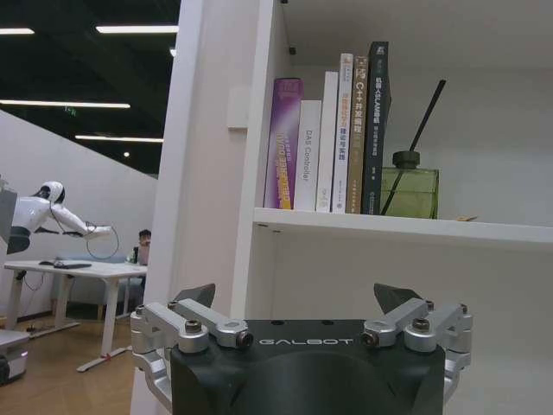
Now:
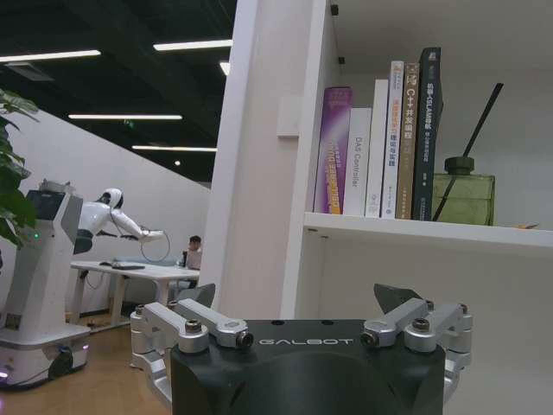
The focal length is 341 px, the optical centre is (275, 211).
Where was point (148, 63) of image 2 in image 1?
[90, 47]
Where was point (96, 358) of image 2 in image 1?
[36, 365]
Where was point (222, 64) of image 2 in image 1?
[172, 51]
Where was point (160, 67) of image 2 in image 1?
[104, 51]
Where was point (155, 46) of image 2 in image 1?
[97, 28]
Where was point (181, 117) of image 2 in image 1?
[128, 105]
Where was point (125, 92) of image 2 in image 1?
[65, 76]
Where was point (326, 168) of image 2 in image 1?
[276, 161]
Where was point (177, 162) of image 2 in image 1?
[126, 154]
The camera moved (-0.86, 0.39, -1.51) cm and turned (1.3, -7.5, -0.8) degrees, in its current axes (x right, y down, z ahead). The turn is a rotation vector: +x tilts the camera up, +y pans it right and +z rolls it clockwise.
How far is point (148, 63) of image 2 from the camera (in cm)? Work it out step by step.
Match in image 1: (90, 47)
Lens distortion: small
Corrected for the turn = (90, 47) rotated by (-1.3, 7.5, 0.8) degrees = (148, 63)
Disparity in x = 148 - 148 = 0 px, too small to triangulate
Estimated depth ≈ 454.5 cm
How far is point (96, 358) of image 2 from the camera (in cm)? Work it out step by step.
Match in image 1: (36, 365)
Lens distortion: small
Corrected for the turn = (36, 365) rotated by (-1.3, 7.5, 0.8) degrees = (93, 359)
Disparity in x = 93 - 96 = -3 px, too small to triangulate
Estimated depth ≈ 266.6 cm
